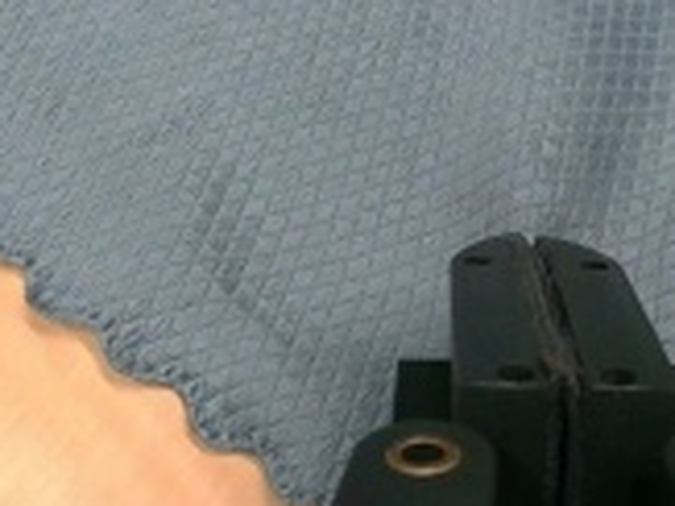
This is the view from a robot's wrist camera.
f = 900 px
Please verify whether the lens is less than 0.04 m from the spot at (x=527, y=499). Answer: No
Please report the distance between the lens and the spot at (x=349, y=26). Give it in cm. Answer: 12.8 cm
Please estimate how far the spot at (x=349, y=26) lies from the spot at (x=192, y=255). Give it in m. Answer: 0.043 m
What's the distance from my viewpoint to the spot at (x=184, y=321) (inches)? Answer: 4.0 in
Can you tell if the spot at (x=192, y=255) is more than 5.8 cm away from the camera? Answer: Yes
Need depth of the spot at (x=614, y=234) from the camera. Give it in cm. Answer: 10.3 cm
